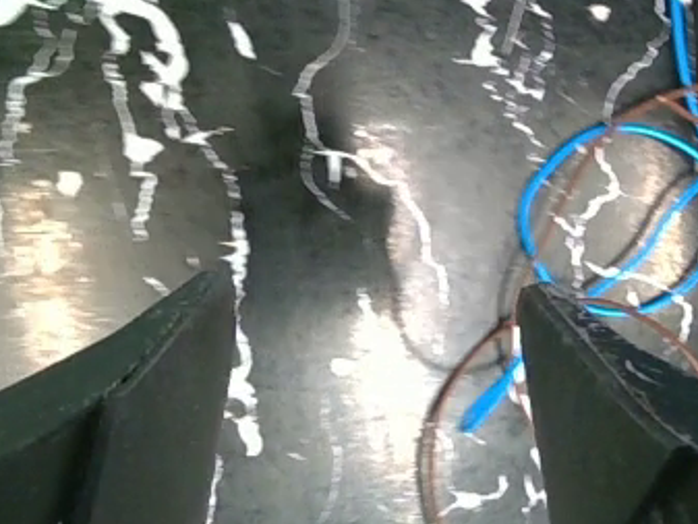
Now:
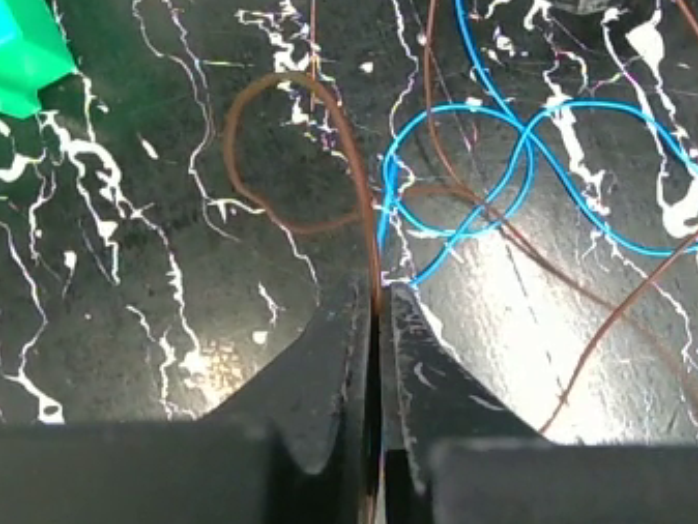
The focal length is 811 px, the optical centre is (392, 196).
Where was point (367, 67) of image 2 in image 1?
[600, 12]
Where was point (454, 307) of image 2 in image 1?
hidden
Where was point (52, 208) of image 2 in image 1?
[56, 91]
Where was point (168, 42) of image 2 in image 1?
out of view
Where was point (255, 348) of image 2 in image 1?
[332, 381]
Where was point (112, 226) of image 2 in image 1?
[153, 148]
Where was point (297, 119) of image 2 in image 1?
[480, 59]
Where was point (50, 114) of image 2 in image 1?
out of view
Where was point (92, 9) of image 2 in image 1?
out of view
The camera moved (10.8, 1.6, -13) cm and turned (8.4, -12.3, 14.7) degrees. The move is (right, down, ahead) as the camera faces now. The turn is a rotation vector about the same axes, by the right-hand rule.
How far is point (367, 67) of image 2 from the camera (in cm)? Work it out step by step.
In image 1: (600, 12)
Lens distortion: small
Without the rotation = (600, 12) rotated by (-8.4, 12.3, -14.7) degrees = (746, 52)
Shift in x = 746 − 367 = 379 px
Pixels from centre = 746 − 392 = 354 px
Depth = (focal length × move right − pixels from centre × move ahead) / shift = (811 × 10.8 − 354 × (-13)) / 379 = (8758.8 − (-4602)) / 379 = 13360.8 / 379 = 35.3 cm
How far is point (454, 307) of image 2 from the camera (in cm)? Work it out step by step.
In image 1: hidden, so can't triangulate
Depth by eye ≈ 34.7 cm
